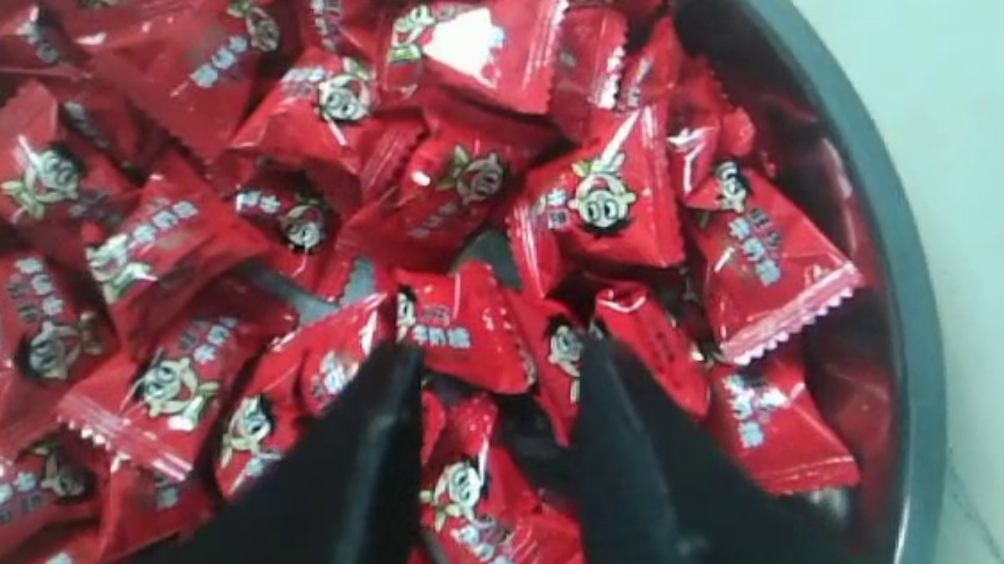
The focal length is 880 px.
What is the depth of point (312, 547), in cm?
7.0
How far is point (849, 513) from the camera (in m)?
0.166
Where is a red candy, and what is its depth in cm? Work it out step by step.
Location: (776, 272)
Opposite edges: (703, 188), (799, 327)
Apparent size = sqrt((799 - 703)^2 + (327 - 188)^2) = 169 px
Real size ≈ 3.3 cm
Distance = focal length * real size / apparent size = 880 * 3.3 / 169 = 17.2 cm
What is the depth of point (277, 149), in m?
0.183
